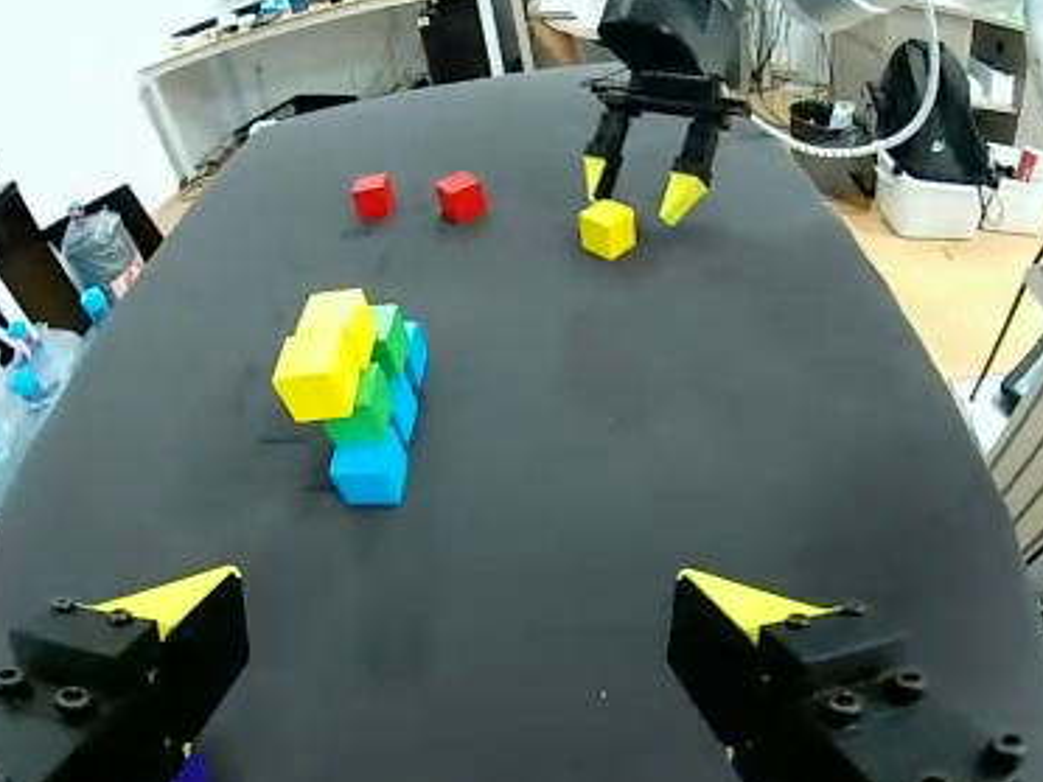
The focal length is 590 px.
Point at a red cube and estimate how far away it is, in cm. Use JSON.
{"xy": [377, 197], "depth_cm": 52.5}
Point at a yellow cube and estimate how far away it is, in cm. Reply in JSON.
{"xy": [312, 376], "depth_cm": 26.2}
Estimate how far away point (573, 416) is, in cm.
32.8
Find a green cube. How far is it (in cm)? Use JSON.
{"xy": [368, 421], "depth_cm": 29.1}
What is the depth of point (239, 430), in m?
0.374
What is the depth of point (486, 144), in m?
0.615
